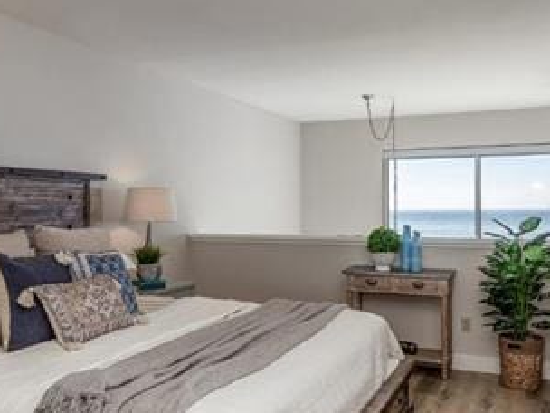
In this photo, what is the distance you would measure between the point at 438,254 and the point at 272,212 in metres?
2.81

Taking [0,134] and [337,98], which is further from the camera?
[337,98]

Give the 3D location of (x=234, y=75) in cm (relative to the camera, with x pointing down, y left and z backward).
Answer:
(-113, 35, -528)

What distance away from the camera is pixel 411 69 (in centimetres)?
506

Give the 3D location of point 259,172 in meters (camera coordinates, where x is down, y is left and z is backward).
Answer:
(-0.38, 0.18, -6.99)

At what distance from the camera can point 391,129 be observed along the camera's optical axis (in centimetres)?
760

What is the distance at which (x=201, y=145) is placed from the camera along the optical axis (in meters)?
5.77

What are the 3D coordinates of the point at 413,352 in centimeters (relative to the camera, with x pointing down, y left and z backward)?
(117, -110, -478)

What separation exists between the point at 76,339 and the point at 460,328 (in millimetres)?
3273

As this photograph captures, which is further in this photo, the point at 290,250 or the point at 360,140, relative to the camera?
the point at 360,140

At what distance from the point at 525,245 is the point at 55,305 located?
3318 millimetres

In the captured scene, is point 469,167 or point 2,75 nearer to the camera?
point 2,75

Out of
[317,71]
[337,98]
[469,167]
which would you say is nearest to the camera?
[317,71]

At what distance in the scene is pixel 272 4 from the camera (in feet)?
11.5

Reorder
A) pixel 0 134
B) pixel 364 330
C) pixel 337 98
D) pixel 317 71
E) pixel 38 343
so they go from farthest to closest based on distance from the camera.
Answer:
1. pixel 337 98
2. pixel 317 71
3. pixel 0 134
4. pixel 364 330
5. pixel 38 343

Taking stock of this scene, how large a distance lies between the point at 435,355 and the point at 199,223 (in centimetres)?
244

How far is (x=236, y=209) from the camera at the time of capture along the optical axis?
21.0ft

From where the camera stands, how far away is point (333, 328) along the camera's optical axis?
9.74 feet

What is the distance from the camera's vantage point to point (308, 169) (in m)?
8.07

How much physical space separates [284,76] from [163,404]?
396 cm

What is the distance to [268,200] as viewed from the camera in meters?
7.23

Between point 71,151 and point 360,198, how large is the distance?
446cm

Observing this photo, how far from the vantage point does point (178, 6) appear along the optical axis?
11.6 feet
